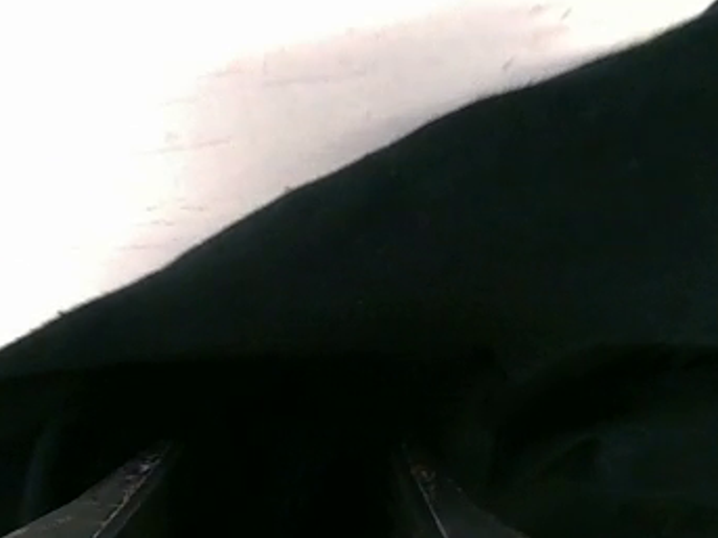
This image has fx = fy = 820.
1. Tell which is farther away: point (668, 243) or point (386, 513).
point (386, 513)
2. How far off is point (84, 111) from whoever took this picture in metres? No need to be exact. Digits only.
0.18
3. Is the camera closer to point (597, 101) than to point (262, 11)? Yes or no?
yes
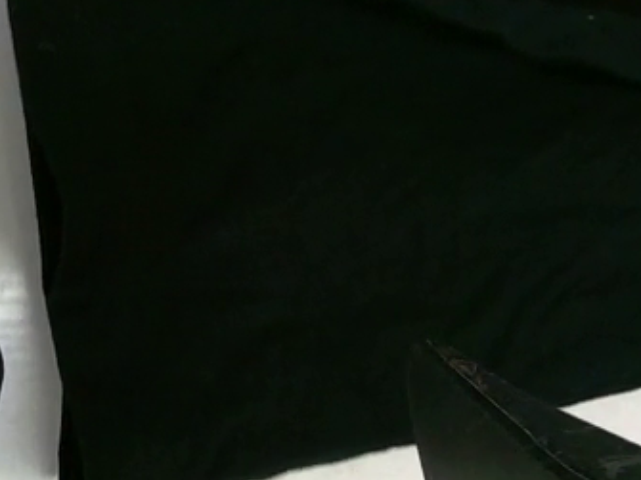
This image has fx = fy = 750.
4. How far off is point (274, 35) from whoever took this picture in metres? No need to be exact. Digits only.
0.18
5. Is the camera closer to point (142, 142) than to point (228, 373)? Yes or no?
yes
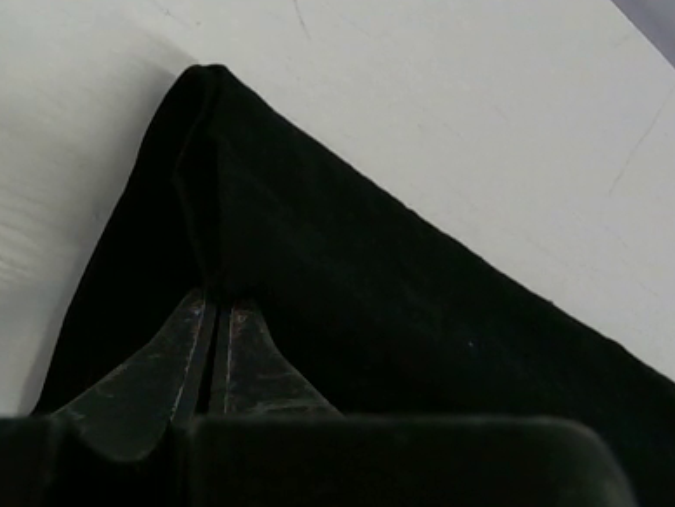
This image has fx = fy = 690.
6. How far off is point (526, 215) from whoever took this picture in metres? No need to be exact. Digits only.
0.32
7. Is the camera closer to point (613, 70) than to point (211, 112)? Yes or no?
no
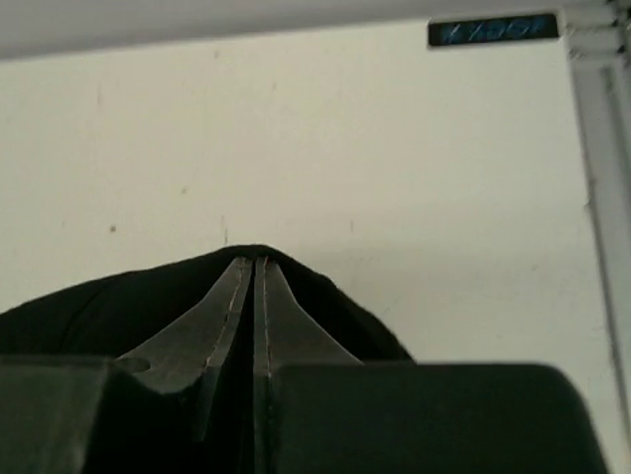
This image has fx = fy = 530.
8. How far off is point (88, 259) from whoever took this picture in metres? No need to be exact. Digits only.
0.46
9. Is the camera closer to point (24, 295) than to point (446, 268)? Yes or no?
no
